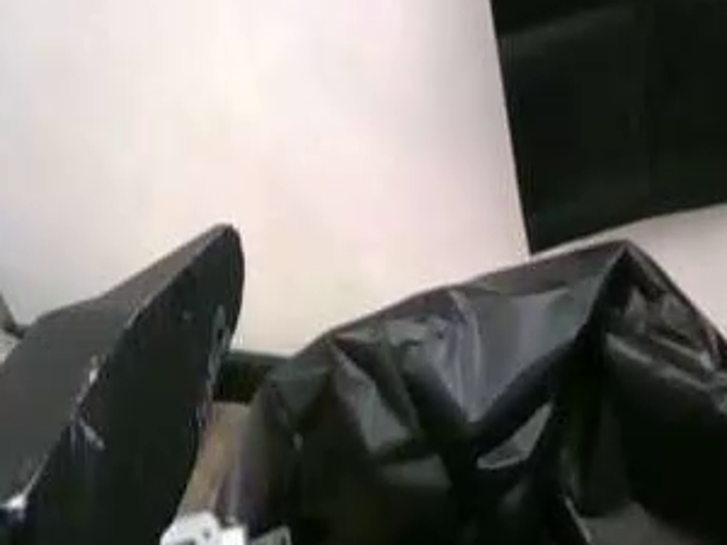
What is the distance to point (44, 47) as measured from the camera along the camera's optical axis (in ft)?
2.24

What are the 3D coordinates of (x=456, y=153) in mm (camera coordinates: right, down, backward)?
(67, -64, -557)

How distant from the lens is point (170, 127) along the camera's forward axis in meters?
0.67

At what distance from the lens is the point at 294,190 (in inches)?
25.42

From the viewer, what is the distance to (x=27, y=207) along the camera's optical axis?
80.0 centimetres

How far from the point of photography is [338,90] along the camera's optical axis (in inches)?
22.87

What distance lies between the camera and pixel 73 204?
0.77 meters

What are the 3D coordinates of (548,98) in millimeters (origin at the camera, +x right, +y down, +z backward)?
(110, -78, -455)

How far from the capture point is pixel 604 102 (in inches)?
17.78

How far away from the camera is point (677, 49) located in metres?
0.43

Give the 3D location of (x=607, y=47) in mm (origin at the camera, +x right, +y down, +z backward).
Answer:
(140, -98, -436)

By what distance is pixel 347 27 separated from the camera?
550 mm
